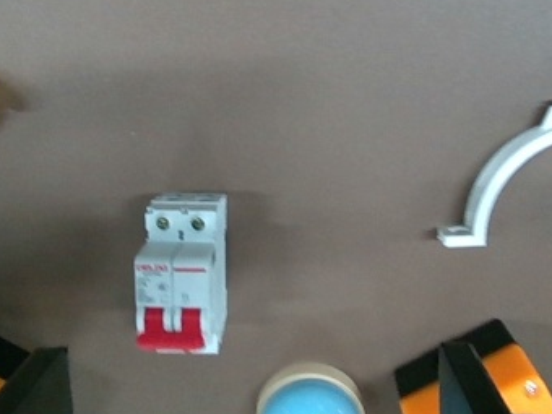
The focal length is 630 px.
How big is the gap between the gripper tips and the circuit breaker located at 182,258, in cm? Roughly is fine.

14 centimetres.

